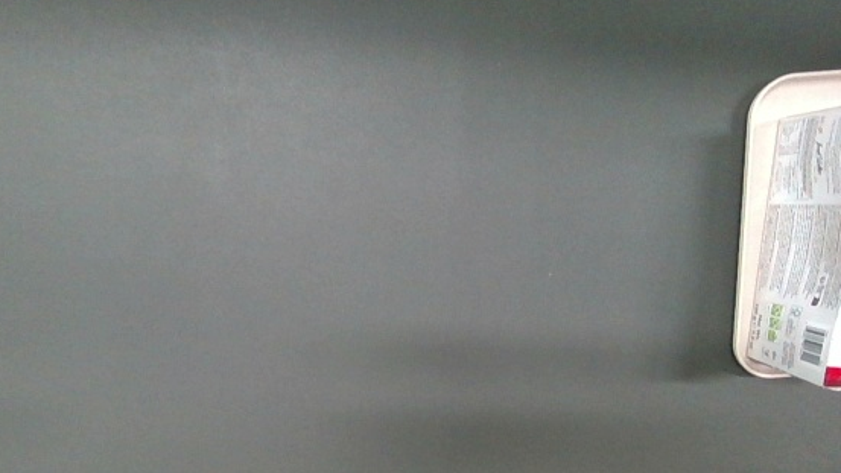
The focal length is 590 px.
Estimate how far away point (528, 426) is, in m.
0.568
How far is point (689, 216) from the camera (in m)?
0.524
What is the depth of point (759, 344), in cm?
52.3
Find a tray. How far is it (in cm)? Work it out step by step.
Position in the image: (748, 227)
Endpoints: (787, 75), (787, 376)
Span in the image = 376 - 75 = 301 px
Actual span ≈ 25.4 cm
Depth = focal length * actual span / span in the image = 590 * 25.4 / 301 = 49.8 cm
